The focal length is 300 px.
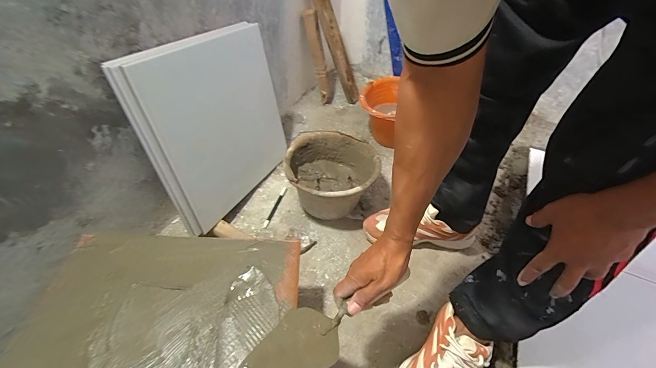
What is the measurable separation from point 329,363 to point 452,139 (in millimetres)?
358

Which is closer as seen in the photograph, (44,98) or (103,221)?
(44,98)

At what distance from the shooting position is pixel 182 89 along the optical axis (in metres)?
0.647

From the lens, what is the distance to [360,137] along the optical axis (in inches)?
45.15

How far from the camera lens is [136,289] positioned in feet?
1.622

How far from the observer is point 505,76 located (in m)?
0.455

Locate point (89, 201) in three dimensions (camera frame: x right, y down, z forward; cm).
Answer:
(-47.9, 3.6, 61.2)

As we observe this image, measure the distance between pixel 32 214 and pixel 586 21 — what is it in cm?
87.9

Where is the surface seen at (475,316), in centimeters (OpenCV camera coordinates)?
(25.7, 23.1, 53.1)

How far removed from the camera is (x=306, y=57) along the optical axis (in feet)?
3.943

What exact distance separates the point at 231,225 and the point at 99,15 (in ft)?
1.676

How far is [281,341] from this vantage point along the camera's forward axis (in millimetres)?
450

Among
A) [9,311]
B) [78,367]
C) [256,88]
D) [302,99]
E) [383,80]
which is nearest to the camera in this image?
[78,367]

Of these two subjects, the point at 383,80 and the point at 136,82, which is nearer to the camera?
the point at 136,82

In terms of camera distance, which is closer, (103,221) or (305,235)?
(103,221)

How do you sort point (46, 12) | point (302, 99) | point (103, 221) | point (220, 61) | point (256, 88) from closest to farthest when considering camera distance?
point (46, 12) → point (103, 221) → point (220, 61) → point (256, 88) → point (302, 99)

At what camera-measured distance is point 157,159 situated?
631mm

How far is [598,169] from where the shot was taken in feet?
1.231

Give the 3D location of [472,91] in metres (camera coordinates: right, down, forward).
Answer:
(0.170, -0.109, 0.357)

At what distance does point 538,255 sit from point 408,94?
0.990 feet

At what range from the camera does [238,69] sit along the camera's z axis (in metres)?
0.804

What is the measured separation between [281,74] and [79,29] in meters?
0.645

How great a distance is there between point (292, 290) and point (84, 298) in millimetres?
325
